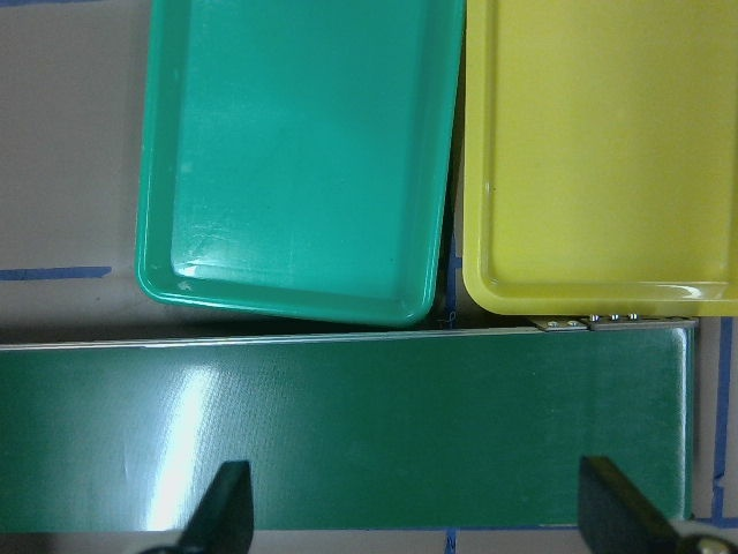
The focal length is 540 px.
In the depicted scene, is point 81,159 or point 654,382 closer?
point 654,382

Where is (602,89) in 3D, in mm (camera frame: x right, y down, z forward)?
(192, -156, 445)

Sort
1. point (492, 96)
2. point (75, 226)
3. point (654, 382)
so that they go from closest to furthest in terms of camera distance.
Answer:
point (654, 382) < point (492, 96) < point (75, 226)

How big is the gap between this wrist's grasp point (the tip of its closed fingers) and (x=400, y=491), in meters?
0.273

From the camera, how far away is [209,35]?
0.454m

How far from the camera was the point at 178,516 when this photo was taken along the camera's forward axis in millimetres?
422

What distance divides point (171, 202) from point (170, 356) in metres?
0.137

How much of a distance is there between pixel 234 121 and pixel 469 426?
1.037 feet

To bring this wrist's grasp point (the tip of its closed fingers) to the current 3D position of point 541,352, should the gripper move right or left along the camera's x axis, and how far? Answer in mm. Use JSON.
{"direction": "right", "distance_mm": 114}

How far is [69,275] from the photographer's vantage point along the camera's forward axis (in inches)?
18.93

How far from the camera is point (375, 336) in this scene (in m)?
0.404

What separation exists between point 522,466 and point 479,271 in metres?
0.153

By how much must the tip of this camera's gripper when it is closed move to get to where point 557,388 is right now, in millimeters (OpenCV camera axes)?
(127, 25, 239)

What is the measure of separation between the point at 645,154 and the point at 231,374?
0.382m

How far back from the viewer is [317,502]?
1.363ft

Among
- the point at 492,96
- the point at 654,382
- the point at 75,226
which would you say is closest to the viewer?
the point at 654,382

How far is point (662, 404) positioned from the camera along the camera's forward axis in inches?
15.62

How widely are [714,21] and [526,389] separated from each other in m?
0.339

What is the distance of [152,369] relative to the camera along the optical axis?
0.412m

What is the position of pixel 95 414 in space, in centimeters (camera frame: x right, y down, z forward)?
(-21.5, 10.7, 41.7)

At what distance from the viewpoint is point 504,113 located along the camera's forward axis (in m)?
0.448

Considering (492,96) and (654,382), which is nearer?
(654,382)

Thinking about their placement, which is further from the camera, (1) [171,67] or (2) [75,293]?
(2) [75,293]

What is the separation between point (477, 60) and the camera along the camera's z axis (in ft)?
1.385

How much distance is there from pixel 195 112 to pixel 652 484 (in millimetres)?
471

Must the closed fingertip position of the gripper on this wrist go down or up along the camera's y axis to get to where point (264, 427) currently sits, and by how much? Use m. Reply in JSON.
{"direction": "down", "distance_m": 0.058}

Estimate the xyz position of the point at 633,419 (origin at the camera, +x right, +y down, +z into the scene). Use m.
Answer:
(0.195, 0.106, 0.399)
